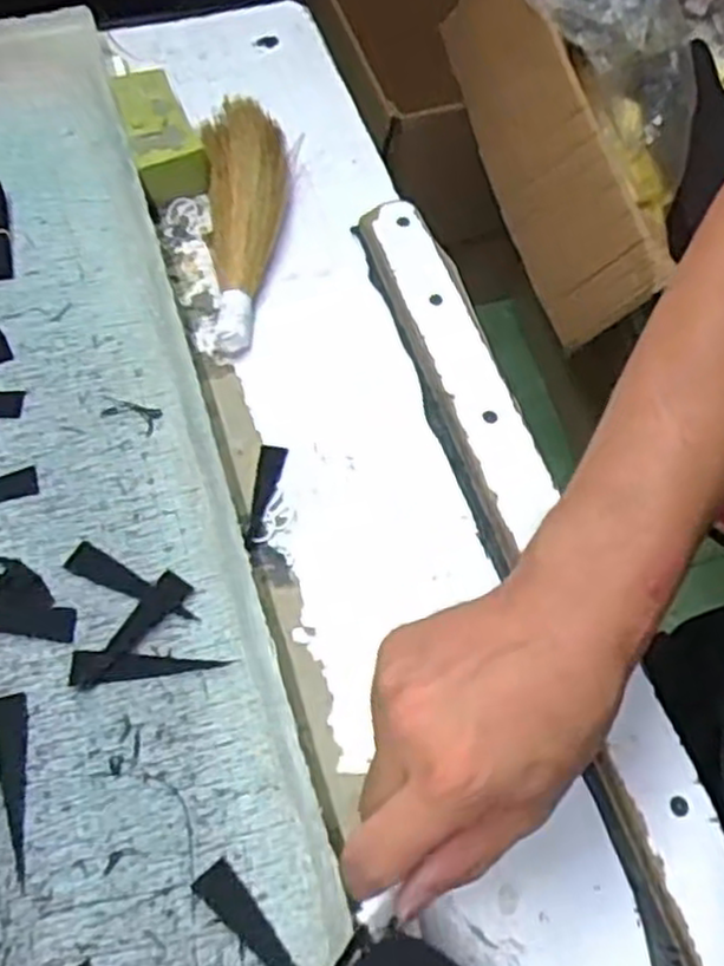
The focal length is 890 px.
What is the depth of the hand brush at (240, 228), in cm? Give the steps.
Edges: (232, 97), (247, 352)
Real span parallel to the image plane: about 15.6 cm
Apparent span = sqrt((247 - 232)^2 + (352 - 97)^2) = 255 px
Distance = focal length * real span / apparent span = 890 * 15.6 / 255 = 54.4 cm
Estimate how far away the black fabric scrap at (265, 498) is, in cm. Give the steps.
Edges: (274, 446), (252, 551)
Real span parallel to the image plane: about 5.6 cm
Apparent span = sqrt((274 - 252)^2 + (551 - 446)^2) = 107 px
Distance = focal length * real span / apparent span = 890 * 5.6 / 107 = 46.6 cm
